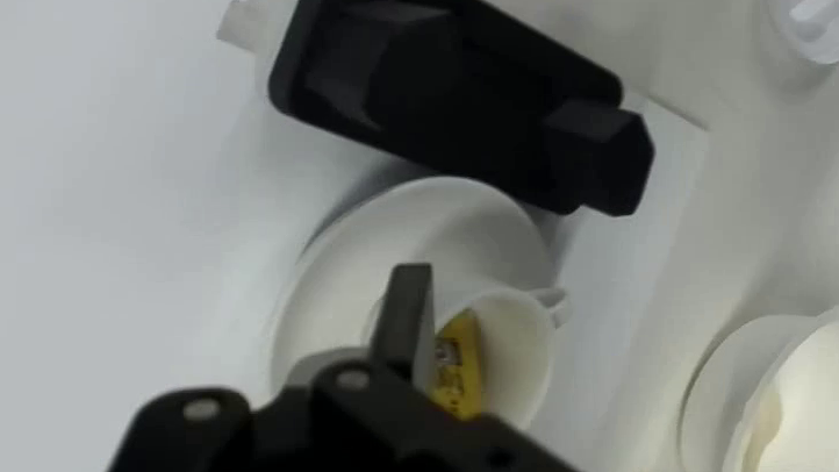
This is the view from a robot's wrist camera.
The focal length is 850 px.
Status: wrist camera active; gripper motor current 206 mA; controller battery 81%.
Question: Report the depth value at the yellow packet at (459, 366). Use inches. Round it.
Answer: Around 12 inches.

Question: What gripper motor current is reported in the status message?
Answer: 206 mA

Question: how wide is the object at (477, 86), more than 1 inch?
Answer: Yes.

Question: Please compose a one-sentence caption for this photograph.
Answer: A black gripper is positioned over a white cup and saucer on a pale surface.

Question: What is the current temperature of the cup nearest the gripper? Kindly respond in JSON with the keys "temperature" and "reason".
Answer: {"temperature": null, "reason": "The temperature of the cup cannot be determined from a photograph."}

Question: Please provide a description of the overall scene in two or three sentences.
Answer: A black gripper reaches in from the bottom of the view towards a white cup that rests on a white saucer and holds a yellow item with dark markings. Above the saucer is a black object with angular, faceted parts. Further white crockery is partly visible at the right, and the surface beneath is pale.

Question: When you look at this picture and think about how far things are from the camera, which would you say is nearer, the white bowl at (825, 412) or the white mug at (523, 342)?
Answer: Should be the white mug.

